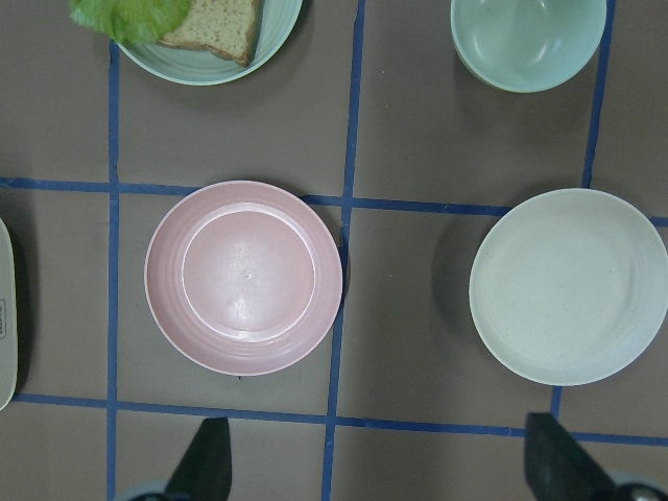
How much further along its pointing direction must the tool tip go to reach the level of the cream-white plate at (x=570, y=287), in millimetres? around 346 millimetres
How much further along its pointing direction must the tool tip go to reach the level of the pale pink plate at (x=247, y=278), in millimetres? around 354 millimetres
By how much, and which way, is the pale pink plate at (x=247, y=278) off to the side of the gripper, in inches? left by 4.3 inches
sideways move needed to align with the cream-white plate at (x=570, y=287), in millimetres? right by 228 millimetres
